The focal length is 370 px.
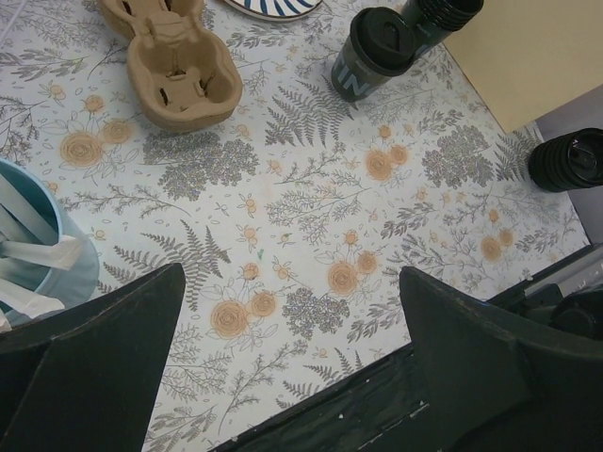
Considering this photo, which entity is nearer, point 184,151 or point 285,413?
point 285,413

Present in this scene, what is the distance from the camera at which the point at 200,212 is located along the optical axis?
41.6 cm

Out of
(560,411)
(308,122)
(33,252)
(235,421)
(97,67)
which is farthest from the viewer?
(308,122)

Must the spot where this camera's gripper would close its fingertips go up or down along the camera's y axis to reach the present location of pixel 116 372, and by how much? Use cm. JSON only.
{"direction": "down", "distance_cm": 1.9}

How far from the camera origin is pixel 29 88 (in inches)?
15.04

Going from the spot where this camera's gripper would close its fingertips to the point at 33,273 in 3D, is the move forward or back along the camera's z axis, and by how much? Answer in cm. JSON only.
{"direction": "forward", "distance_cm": 12.6}

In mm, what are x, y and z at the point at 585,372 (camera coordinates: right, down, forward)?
(44, 21, 55)

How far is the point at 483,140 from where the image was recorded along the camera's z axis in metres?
0.609

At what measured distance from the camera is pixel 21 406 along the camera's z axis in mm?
62

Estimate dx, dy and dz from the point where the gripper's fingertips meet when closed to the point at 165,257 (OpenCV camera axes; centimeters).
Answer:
(-13.6, 1.2, 24.3)

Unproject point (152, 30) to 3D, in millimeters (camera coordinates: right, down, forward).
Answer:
(-146, -205, 377)

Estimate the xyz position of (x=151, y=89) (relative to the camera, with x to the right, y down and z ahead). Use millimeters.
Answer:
(-141, -137, 361)

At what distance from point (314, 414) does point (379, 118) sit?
0.404 meters

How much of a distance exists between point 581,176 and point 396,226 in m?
0.317

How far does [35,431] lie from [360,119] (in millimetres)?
518

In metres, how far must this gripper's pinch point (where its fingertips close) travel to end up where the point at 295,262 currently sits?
0.294

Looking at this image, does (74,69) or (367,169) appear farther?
(367,169)

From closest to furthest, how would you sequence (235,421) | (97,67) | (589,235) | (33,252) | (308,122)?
(33,252), (235,421), (97,67), (308,122), (589,235)

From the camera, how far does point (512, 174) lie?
61.5cm

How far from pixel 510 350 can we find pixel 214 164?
0.399 metres

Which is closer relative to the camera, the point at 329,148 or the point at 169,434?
the point at 169,434

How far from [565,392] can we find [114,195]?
409 mm

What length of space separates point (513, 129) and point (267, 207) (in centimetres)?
45.8

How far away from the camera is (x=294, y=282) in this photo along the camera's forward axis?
17.20 inches

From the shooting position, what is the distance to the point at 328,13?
55.0cm

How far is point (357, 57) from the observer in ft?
1.433

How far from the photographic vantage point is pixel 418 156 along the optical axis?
1.802ft
